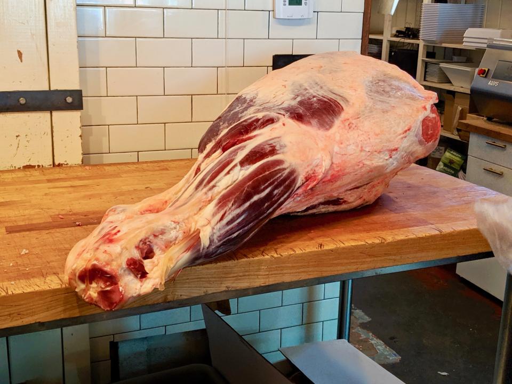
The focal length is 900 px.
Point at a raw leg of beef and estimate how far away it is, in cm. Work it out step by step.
Location: (265, 169)
Endpoints: (71, 284), (417, 84)
Size in pixels = sqrt((417 - 71)^2 + (284 - 84)^2) = 400 px
Physical size: about 84.6 cm
Distance from the camera = focal length * physical size / size in pixels = 900 * 84.6 / 400 = 190.3 cm
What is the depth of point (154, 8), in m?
2.294
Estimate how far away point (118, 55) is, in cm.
229.5
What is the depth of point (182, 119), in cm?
238.3
